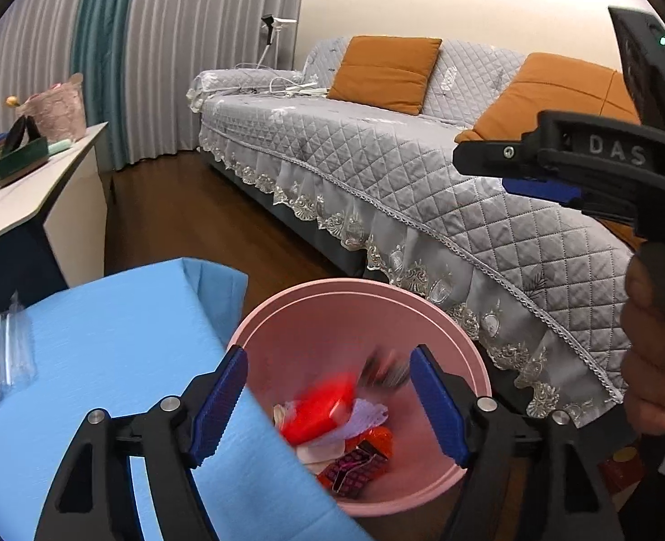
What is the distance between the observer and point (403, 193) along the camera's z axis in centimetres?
45.9

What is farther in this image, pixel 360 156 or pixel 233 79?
pixel 233 79

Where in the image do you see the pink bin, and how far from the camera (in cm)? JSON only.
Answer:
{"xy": [362, 289], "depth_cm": 32.4}

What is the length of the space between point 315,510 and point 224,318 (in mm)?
258

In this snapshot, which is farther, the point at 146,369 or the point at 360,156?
the point at 360,156

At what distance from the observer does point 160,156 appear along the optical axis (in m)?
1.656

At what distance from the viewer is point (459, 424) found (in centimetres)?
6.7

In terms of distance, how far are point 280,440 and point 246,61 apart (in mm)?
2291

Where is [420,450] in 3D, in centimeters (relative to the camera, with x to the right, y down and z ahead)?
(11.5, 23.3, 29.5)

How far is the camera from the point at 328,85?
133.2cm

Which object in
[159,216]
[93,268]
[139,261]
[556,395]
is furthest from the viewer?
[159,216]

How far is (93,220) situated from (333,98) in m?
1.160

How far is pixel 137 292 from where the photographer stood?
21.8 centimetres

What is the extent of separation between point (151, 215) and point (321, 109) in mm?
790

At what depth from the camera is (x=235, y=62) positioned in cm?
155.5

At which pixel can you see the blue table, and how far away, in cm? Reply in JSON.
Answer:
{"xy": [103, 343], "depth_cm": 16.6}

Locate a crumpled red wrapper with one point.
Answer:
(321, 409)

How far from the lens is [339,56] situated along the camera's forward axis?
1.231 m

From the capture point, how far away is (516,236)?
32.8cm

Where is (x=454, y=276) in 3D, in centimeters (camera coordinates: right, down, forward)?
(19.7, 0.9, 42.1)
